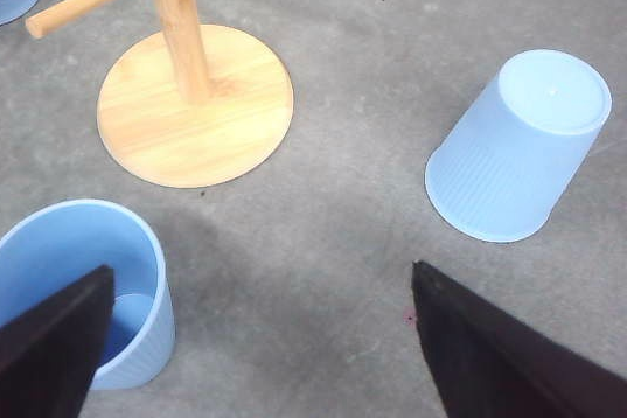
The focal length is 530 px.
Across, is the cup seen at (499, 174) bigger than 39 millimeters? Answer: yes
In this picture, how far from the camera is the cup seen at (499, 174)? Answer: 301 millimeters
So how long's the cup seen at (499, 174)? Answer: 125 millimeters
